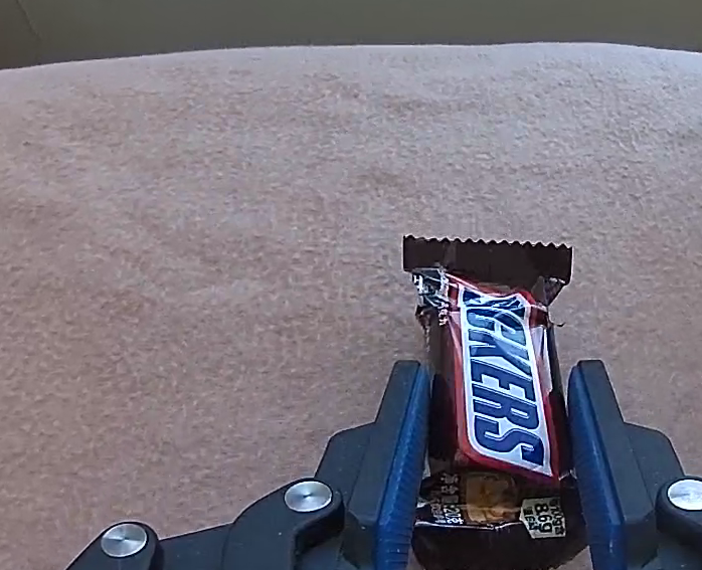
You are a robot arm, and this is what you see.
Between the point at (44, 241) and the point at (175, 563), the one closer to the camera is the point at (175, 563).
Measured in 3D, the distance from the point at (30, 484) to the point at (175, 563) is 7.7 cm.
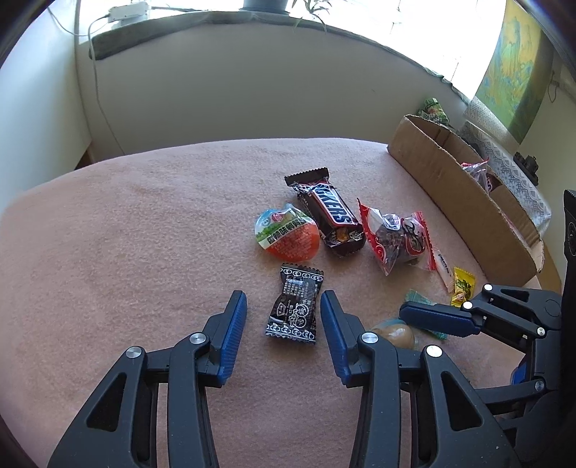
Measured in 3D, the distance from the point at (148, 268) to the point at (132, 340) is 4.9 cm.
